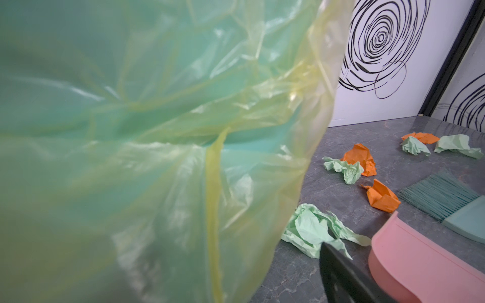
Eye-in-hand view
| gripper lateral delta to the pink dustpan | right by 22 centimeters |
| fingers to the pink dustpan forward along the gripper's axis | 6 centimeters |
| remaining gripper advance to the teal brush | 18 centimeters |
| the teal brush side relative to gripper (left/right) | right |
